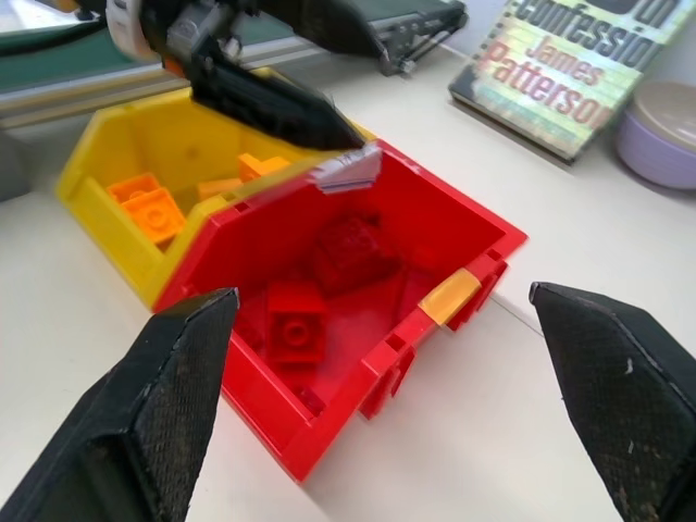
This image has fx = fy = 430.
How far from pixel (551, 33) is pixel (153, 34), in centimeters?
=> roughly 46.4 centimeters
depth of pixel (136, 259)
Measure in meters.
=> roughly 0.239 meters
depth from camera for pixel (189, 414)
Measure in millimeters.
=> roughly 73 millimeters
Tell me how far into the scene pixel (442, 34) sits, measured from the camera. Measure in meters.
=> roughly 0.574 meters
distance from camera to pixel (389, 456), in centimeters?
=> roughly 22.3 centimeters
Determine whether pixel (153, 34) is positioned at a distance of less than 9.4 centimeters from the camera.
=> nope
